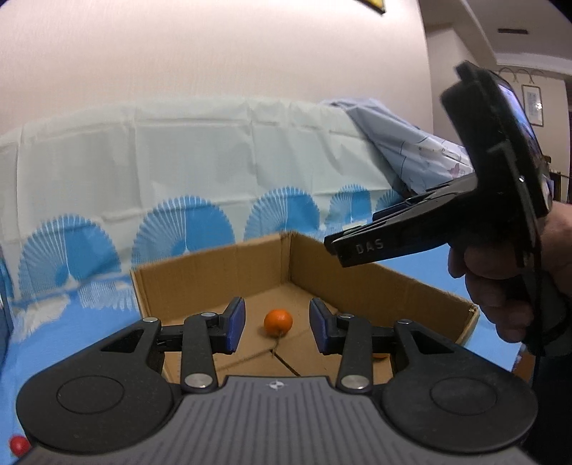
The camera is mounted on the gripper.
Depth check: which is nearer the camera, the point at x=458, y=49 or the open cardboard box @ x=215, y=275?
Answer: the open cardboard box @ x=215, y=275
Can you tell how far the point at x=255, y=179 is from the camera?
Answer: 72.2cm
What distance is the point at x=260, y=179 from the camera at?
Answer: 73.2cm
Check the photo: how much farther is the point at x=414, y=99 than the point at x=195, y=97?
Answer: 85.0cm
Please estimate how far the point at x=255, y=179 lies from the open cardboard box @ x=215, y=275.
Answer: 38.2cm
